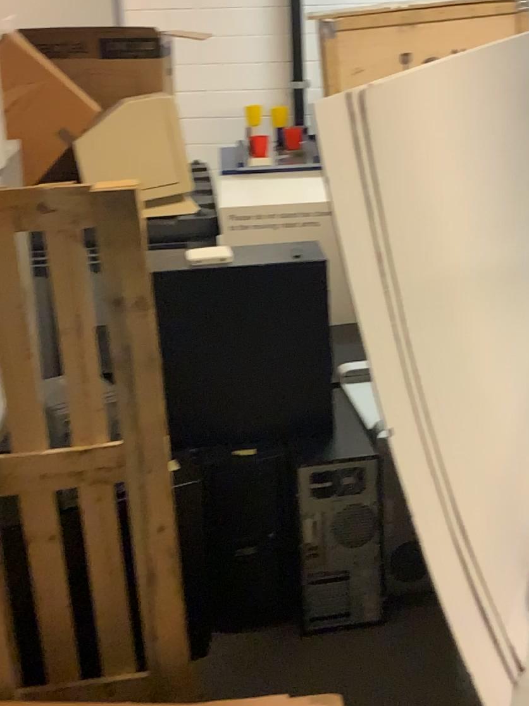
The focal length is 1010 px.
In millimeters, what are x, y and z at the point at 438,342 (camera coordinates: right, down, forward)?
(428, -25, 2468)

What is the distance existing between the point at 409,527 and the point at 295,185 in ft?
4.76

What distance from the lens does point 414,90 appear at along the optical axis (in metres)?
2.43

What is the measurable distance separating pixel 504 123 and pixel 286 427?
1.55 metres

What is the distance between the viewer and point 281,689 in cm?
238

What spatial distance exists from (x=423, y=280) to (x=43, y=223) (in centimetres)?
92

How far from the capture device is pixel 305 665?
2.46 meters

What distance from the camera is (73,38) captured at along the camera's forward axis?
3825mm

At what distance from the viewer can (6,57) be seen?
129 inches

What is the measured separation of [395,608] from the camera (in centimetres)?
267

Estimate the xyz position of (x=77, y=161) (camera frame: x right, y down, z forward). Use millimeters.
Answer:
(-635, -648, 3415)

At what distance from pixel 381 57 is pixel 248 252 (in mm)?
1407

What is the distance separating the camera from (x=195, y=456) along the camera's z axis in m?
2.49

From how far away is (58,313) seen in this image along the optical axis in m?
2.07

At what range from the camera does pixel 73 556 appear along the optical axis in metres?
2.27

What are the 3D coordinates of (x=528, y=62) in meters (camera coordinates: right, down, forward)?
(1.04, -1.15, 3.84)
